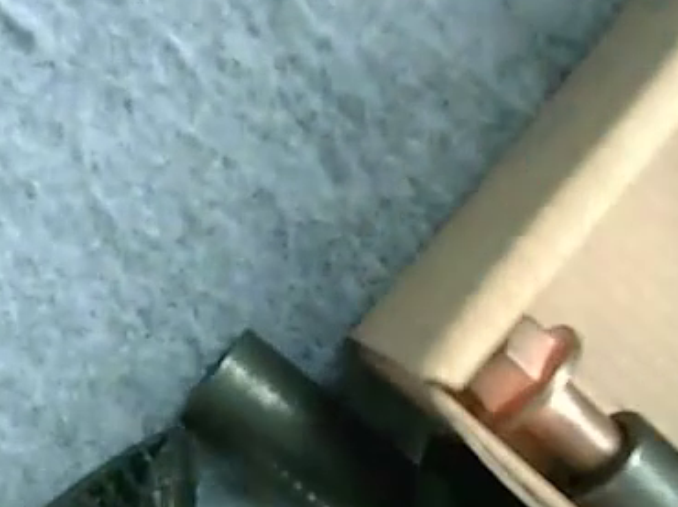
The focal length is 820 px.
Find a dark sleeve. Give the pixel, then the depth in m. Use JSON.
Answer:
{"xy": [290, 432], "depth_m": 0.117}

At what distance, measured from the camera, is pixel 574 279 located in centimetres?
13.5

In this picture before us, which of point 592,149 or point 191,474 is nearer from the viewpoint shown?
point 592,149

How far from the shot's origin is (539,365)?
0.369 feet

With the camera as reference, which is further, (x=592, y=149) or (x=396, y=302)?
(x=396, y=302)

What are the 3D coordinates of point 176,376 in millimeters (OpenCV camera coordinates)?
(-26, 19, 128)

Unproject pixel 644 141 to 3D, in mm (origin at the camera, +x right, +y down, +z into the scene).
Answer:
(30, -11, 85)

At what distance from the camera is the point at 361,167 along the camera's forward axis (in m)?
0.134

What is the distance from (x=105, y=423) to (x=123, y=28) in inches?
2.45

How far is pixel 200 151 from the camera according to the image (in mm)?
130

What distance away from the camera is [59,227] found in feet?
0.416

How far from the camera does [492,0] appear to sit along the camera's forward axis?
0.137 meters

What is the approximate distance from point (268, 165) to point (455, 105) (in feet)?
0.103

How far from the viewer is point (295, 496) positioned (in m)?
0.119

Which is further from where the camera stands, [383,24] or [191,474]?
[383,24]

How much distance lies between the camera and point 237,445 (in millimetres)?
118

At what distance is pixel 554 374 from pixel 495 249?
0.101 ft
